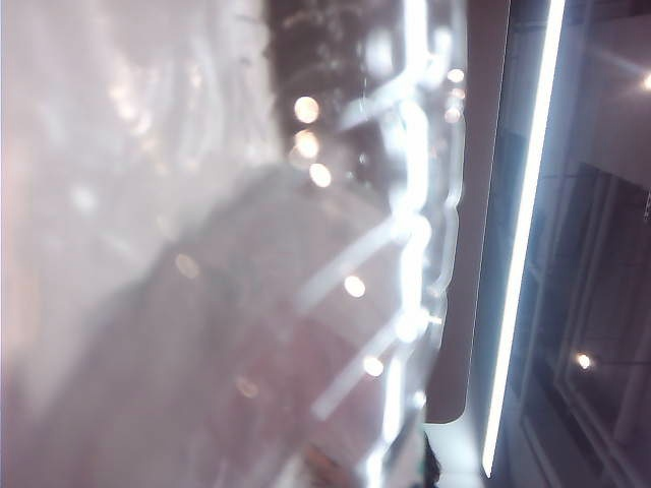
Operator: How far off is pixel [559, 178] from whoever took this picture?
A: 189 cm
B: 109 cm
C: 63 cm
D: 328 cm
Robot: D
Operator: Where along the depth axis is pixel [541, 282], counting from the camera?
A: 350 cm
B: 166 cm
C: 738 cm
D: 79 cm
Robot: A
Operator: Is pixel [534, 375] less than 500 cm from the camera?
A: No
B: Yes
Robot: B
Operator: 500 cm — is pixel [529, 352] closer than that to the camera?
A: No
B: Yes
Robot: B
